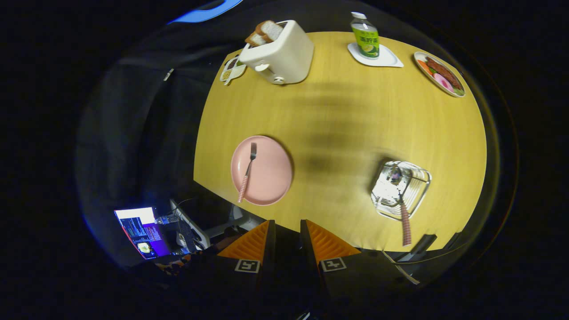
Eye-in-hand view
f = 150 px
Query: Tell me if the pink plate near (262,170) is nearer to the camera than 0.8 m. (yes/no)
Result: yes
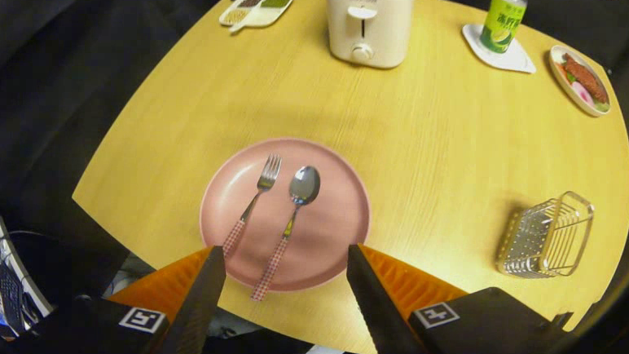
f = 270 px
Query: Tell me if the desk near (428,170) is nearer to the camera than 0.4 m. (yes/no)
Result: yes
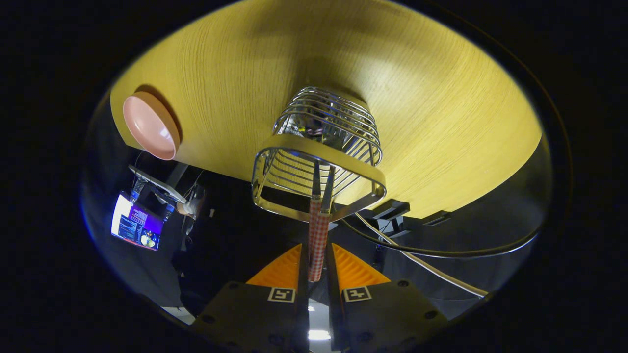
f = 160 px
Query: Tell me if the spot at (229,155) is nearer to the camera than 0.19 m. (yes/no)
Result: no
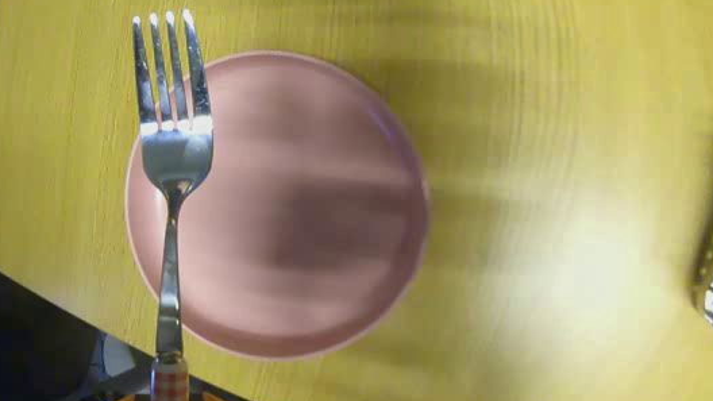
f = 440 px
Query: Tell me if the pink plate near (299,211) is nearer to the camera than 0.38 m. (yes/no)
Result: yes
